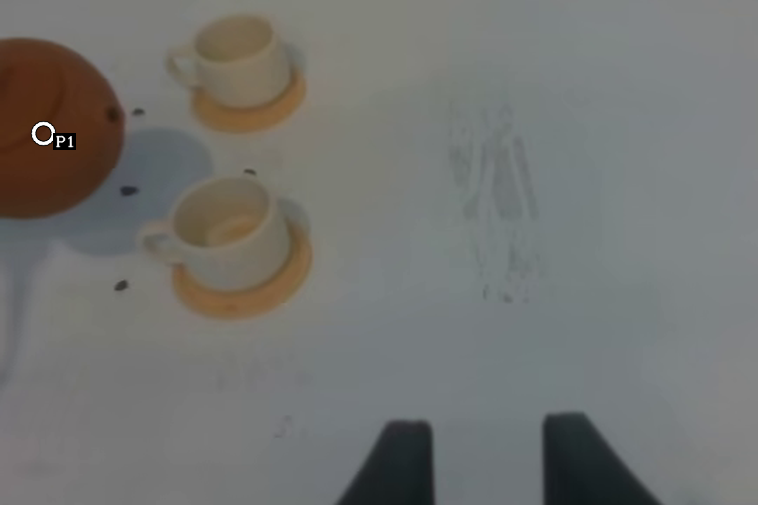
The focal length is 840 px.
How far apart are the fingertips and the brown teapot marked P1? 28.9 cm, roughly.
